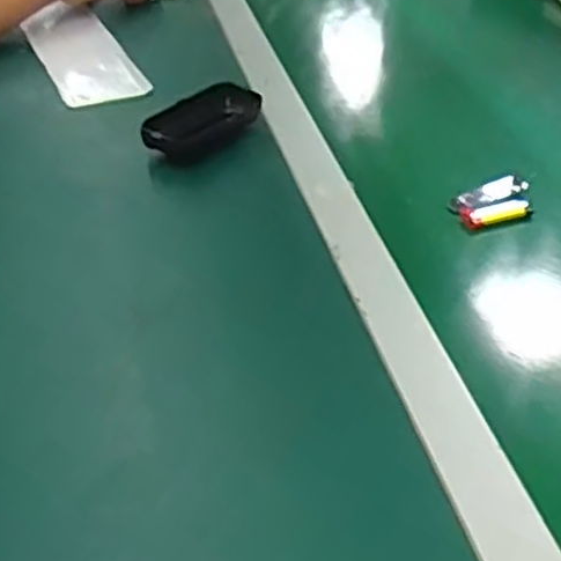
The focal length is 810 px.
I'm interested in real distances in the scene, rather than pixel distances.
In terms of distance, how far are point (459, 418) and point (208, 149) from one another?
0.339 m

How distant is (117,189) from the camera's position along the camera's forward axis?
63.8 cm

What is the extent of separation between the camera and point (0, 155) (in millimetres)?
671

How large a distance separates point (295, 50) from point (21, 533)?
2060 millimetres

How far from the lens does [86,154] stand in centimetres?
68.7

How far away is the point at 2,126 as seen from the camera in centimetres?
70.8

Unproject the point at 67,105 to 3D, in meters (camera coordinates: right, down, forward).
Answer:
(-0.191, -0.157, 0.743)

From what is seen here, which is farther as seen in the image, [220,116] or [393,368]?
[220,116]

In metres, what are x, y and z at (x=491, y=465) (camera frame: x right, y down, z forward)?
(0.112, 0.098, 0.426)

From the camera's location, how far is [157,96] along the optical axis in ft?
2.473

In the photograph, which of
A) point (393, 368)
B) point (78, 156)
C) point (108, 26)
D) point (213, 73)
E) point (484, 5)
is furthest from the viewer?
point (484, 5)

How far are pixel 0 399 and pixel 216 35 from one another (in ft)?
1.496

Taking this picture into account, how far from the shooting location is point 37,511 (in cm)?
62.4

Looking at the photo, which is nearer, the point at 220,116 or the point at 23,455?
the point at 23,455

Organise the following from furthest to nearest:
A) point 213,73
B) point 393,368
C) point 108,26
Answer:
point 108,26 > point 213,73 > point 393,368

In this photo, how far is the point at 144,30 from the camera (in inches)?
34.97

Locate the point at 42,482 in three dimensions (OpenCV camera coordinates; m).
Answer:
(-0.184, 0.156, 0.623)

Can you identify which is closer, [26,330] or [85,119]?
[26,330]

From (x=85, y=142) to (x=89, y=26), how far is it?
23.8 cm

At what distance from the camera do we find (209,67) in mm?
812

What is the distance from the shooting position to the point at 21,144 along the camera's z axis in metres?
0.689

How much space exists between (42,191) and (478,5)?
0.795 meters
